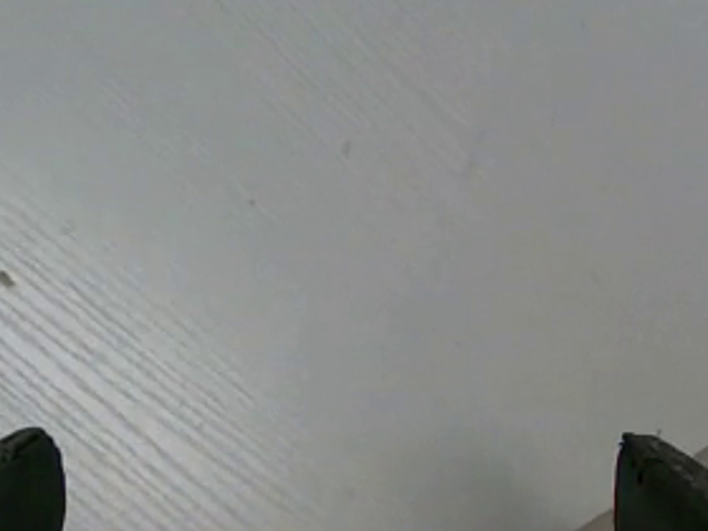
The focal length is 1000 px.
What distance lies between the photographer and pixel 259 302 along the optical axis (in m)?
0.39

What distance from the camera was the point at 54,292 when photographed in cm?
35.3

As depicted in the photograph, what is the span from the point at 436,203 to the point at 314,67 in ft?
0.26

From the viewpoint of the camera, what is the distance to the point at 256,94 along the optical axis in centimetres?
40.9

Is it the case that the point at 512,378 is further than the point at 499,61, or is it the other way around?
the point at 499,61

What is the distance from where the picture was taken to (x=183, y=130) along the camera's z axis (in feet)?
1.28

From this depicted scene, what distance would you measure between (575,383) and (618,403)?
0.03m

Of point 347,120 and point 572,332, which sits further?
point 572,332

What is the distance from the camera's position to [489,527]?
0.43 meters

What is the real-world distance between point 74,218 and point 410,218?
0.15 m

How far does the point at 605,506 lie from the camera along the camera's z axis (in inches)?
18.23

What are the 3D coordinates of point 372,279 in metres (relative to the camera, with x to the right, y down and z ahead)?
(0.008, 0.006, 0.420)

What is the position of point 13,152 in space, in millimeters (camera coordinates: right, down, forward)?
(-120, -39, 355)

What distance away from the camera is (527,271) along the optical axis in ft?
1.52

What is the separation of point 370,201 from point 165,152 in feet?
0.30

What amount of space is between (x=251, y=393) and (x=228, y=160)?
0.09m

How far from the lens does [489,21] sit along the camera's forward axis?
48.0 centimetres

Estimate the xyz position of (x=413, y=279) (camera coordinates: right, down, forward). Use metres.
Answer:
(0.026, 0.007, 0.431)

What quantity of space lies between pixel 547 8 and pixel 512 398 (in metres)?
0.20

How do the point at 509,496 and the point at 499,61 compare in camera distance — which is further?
the point at 499,61

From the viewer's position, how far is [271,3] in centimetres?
42.1
